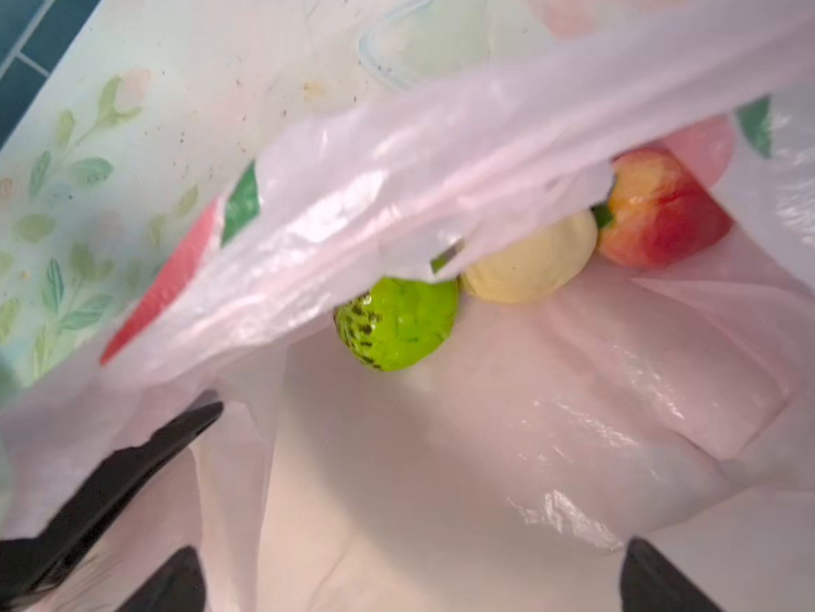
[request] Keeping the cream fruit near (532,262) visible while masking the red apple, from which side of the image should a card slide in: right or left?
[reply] Right
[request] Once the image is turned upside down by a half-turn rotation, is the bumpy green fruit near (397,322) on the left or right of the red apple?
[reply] Right
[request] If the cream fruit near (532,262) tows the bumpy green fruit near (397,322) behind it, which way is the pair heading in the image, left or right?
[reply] Right
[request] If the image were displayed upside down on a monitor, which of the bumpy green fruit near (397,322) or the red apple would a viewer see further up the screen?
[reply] The bumpy green fruit
